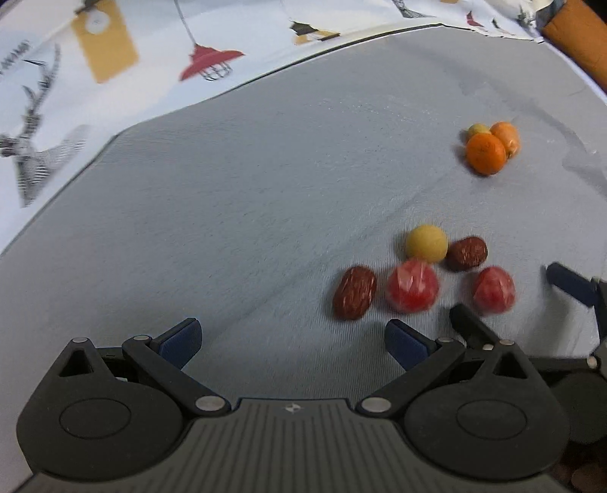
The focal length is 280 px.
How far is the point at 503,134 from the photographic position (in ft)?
0.610

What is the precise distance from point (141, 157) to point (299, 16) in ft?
0.970

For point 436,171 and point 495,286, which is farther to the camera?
point 436,171

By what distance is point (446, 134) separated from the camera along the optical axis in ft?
0.673

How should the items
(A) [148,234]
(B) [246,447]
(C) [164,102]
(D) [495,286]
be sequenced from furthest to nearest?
(C) [164,102]
(A) [148,234]
(D) [495,286]
(B) [246,447]

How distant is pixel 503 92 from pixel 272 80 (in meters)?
0.288

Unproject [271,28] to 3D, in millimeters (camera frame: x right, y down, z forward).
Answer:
(-31, -294, 281)

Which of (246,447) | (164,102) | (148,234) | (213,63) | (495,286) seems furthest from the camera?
(213,63)

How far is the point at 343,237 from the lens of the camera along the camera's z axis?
168 mm

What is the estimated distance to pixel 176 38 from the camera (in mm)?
251

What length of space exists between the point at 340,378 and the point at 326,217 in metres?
0.096

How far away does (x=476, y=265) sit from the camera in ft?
0.491

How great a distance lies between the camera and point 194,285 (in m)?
0.158

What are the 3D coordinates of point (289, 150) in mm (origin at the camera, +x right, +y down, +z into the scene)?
(-5, -76, 199)

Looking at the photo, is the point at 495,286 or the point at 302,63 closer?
the point at 495,286

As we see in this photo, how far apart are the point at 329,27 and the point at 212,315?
0.381 m

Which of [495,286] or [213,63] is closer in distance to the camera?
[495,286]

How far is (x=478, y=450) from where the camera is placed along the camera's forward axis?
38 millimetres

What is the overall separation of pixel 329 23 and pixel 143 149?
30.3 cm

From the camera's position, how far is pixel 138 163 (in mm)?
202

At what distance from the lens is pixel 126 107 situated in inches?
9.42

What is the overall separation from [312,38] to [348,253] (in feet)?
0.968

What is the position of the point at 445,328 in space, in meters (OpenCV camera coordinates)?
(0.087, 0.044, 0.142)
